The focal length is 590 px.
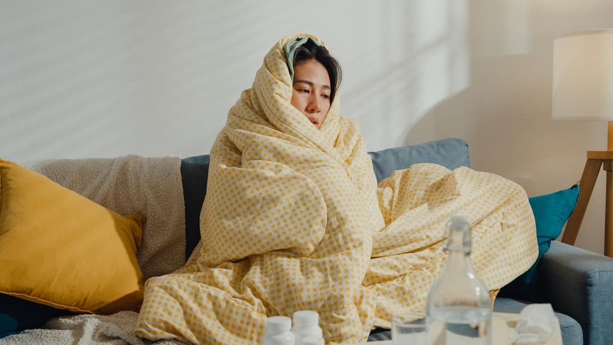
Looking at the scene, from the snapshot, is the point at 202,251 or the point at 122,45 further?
the point at 122,45

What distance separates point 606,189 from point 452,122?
0.69 metres

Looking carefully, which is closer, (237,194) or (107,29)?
(237,194)

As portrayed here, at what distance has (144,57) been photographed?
2.26 meters

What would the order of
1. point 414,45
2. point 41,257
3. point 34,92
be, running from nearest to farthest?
point 41,257 → point 34,92 → point 414,45

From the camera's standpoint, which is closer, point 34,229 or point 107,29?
point 34,229

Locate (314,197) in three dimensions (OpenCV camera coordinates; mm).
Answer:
(22, 67, 1610)

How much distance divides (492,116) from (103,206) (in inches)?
69.0

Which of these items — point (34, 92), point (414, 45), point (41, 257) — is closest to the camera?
point (41, 257)

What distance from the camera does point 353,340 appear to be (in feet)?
4.71

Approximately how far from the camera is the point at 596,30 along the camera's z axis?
2256mm

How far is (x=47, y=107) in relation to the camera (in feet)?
7.13

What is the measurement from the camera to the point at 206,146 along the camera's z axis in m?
2.35

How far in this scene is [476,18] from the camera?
2.66m

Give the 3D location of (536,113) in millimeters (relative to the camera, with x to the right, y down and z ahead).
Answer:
(1059, -273, 2711)

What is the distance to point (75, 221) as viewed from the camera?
167 cm

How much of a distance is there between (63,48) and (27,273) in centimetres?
99

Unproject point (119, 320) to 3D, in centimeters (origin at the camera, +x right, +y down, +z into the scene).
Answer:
(-49, 39, 155)

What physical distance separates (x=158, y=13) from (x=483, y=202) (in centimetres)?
140

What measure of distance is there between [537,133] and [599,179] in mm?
369

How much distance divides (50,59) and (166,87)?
1.40 ft

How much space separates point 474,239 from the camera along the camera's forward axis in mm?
1711

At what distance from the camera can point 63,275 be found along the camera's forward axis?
1.57m
